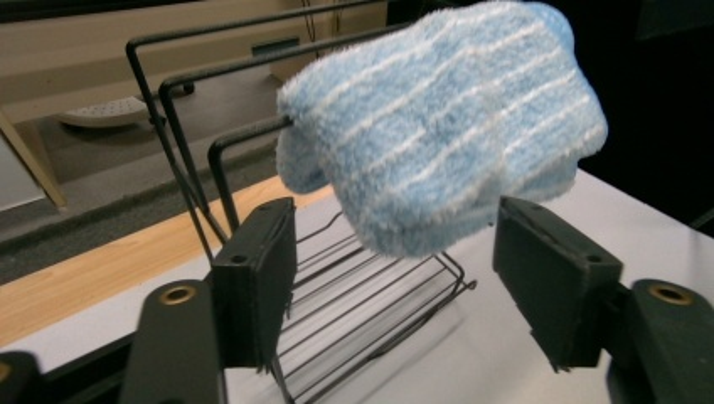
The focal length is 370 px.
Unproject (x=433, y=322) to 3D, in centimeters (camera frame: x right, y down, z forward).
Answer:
(7.6, 12.0, 36.5)

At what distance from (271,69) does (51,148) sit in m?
1.136

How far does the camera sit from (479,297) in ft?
1.278

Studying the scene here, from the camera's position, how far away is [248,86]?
2.000 meters

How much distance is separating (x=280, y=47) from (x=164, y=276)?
4.273 feet

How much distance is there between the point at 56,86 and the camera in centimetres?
108.1

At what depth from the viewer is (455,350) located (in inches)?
13.55

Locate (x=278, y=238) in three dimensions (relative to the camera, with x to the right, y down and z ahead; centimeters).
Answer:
(-1.8, 0.8, 8.2)

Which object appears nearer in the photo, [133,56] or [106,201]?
[133,56]

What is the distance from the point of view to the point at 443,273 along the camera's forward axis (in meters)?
0.411

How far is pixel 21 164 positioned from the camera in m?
1.108

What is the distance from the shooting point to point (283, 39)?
146.2 centimetres

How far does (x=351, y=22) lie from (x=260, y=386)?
1.579m

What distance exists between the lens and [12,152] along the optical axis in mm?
1076

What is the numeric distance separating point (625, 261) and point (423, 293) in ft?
0.856

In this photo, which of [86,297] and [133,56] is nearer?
[133,56]

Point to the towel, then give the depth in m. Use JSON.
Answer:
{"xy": [447, 127], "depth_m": 0.131}

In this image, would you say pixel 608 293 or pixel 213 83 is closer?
pixel 608 293
